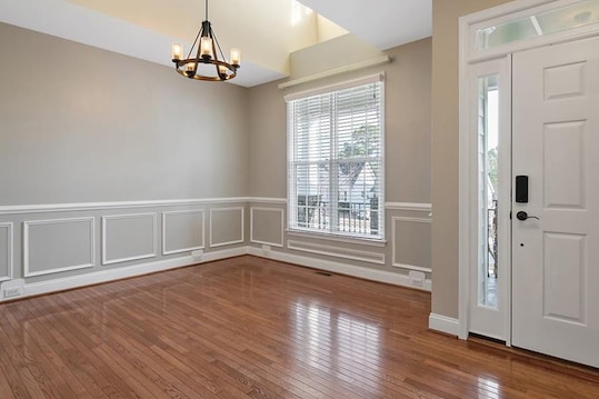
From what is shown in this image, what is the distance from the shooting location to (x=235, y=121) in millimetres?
5856

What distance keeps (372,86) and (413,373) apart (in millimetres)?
3398

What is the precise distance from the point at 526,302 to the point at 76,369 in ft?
10.4

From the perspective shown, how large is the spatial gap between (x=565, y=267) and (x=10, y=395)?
3.59m

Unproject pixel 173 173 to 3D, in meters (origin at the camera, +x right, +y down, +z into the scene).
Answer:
(-1.84, -0.37, 5.12)

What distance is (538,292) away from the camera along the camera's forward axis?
2383 millimetres

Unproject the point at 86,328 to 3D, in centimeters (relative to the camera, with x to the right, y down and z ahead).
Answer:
(-183, 111, 303)

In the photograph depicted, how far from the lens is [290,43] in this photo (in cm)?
531

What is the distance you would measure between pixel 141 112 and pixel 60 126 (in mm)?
964

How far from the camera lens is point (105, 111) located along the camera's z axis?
441 centimetres

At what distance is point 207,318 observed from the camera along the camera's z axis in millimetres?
3228

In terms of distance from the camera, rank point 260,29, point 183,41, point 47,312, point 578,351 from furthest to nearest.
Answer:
1. point 260,29
2. point 183,41
3. point 47,312
4. point 578,351

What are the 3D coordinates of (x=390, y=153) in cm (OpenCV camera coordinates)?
(114, -57, 424)

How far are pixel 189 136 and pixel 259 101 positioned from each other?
134 cm

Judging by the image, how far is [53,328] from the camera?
305 centimetres

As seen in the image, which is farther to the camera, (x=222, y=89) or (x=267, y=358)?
(x=222, y=89)

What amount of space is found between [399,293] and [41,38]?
16.1ft

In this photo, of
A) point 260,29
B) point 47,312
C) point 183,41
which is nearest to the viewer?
point 47,312

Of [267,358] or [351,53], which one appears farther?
[351,53]

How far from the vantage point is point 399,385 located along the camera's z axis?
81.8 inches

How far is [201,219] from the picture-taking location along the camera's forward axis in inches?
215

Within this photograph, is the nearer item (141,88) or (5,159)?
(5,159)

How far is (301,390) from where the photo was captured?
205 centimetres
